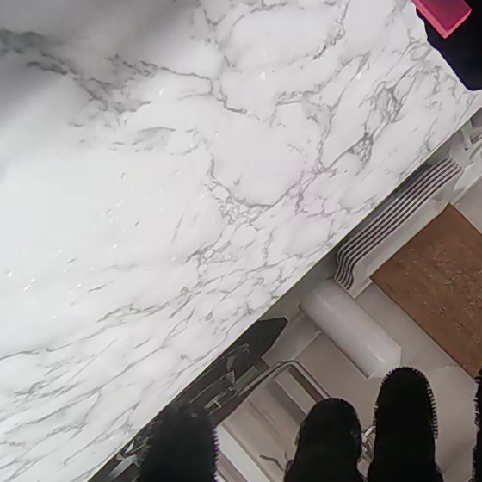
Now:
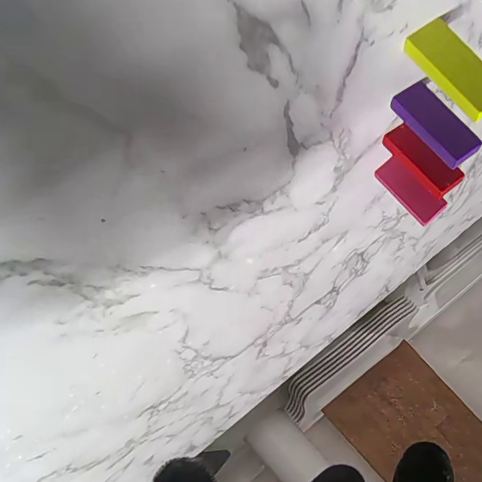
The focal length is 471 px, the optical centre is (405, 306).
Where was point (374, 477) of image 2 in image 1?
[426, 340]
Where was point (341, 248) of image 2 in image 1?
[365, 77]
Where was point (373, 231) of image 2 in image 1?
[401, 58]
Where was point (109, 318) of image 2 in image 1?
[126, 129]
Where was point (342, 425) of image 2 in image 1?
[391, 291]
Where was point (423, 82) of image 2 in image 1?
out of view
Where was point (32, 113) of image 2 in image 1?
out of view
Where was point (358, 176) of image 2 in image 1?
out of view
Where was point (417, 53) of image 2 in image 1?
out of view
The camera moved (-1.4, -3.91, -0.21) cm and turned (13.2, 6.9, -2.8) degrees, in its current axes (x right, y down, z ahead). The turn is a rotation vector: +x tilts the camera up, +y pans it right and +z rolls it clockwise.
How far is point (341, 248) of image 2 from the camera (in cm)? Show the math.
In image 1: (365, 77)
Lens distortion: small
Without the rotation = (365, 77) rotated by (-13.2, -6.9, 2.8) degrees = (320, 194)
Disparity in y = 194 - 248 = -54 px
Pixels from centre = 194 - 306 = -112 px
Depth = (focal length * move down - pixels from centre * move ahead) / disparity = (471 * (-3.91) - (-112) * (-0.21)) / (-54) = (-1841.61 - 23.52) / (-54) = -1865.13 / (-54) = 34.5 cm
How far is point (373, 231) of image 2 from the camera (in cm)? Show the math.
In image 1: (401, 58)
Lens distortion: small
Without the rotation = (401, 58) rotated by (-13.2, -6.9, 2.8) degrees = (355, 181)
Disparity in y = 181 - 231 = -50 px
Pixels from centre = 181 - 306 = -125 px
Depth = (focal length * move down - pixels from centre * move ahead) / disparity = (471 * (-3.91) - (-125) * (-0.21)) / (-50) = (-1841.61 - 26.25) / (-50) = -1867.86 / (-50) = 37.4 cm
